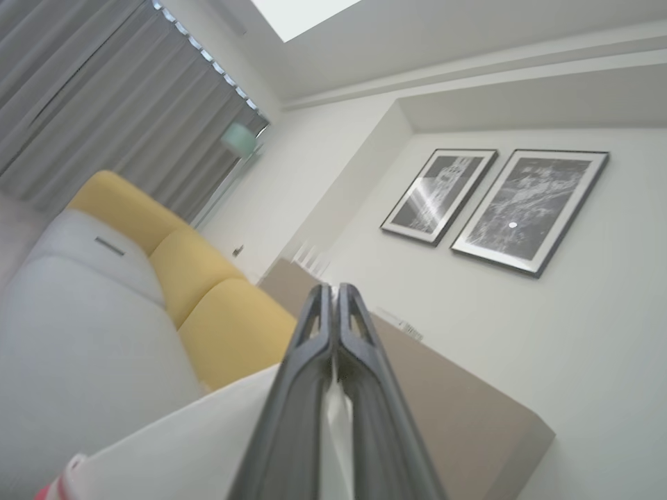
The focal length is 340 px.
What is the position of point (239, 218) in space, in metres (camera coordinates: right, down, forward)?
(-0.774, -0.259, 2.787)

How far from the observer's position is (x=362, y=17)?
2227 mm

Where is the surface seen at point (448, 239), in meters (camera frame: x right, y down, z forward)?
(0.566, -0.050, 1.678)

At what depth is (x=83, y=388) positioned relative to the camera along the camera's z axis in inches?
25.65

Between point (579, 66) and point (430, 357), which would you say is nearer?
point (430, 357)

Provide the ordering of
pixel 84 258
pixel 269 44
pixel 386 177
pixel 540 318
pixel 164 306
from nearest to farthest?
1. pixel 540 318
2. pixel 84 258
3. pixel 164 306
4. pixel 386 177
5. pixel 269 44

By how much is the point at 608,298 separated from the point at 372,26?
208.3 cm

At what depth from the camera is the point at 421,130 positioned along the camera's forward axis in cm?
237.8

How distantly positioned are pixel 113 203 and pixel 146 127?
118.1 cm

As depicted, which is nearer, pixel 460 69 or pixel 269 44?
pixel 460 69

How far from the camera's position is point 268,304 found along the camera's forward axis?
4.560 feet

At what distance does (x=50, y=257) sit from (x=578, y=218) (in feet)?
6.700

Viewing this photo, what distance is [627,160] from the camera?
53.05 inches

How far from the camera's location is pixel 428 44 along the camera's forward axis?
2085 mm

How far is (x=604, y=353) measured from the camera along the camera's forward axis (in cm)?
101.9

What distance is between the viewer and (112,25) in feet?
9.578

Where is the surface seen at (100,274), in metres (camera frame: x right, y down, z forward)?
(-0.918, 0.097, 1.305)

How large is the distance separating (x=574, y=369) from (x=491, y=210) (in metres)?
0.785

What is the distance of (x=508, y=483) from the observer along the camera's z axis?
2.762 feet

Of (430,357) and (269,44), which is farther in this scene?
(269,44)

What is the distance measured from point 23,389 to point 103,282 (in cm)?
77.3

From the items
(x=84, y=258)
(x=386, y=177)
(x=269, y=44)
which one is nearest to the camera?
(x=84, y=258)

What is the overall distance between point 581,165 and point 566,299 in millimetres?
640
